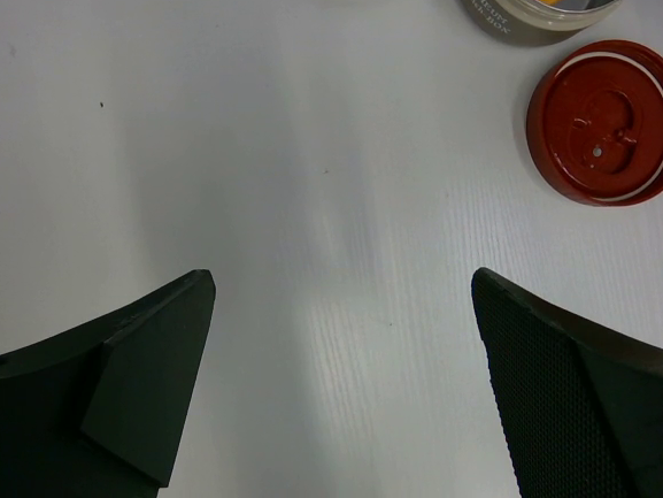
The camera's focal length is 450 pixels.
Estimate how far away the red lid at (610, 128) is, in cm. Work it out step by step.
Real size ≈ 11.6 cm
Endpoints: (610, 40), (610, 204)
Apparent size = 204 - 40 = 164 px
Depth = focal length × real size / apparent size = 450 × 11.6 / 164 = 31.8 cm
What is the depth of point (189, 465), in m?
0.296
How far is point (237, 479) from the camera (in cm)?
30.0
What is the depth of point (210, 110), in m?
0.299
